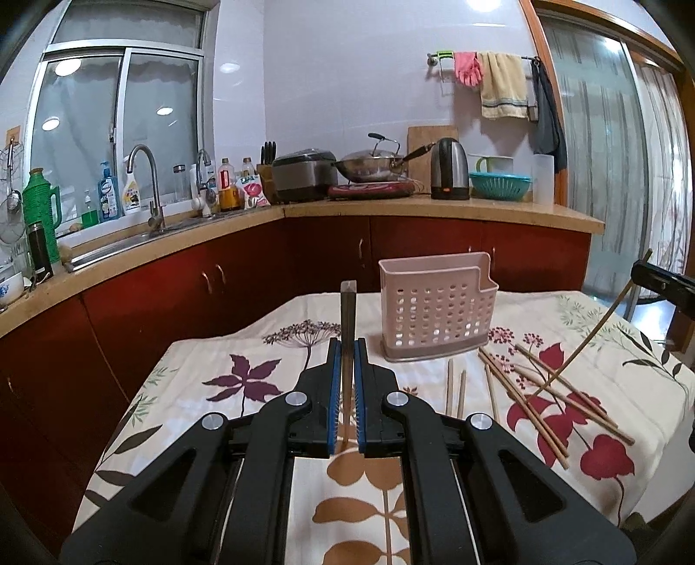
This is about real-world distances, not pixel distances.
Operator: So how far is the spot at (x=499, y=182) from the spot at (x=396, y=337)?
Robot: about 84.0 centimeters
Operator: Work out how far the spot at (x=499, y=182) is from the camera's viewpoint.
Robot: about 86.6 centimeters
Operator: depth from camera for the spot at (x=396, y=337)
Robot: about 38.4 centimeters
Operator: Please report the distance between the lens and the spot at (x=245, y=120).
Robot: about 138.1 centimeters
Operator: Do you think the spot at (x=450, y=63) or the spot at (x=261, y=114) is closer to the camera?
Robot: the spot at (x=450, y=63)
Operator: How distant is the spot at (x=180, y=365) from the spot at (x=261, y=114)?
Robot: about 168.6 centimeters
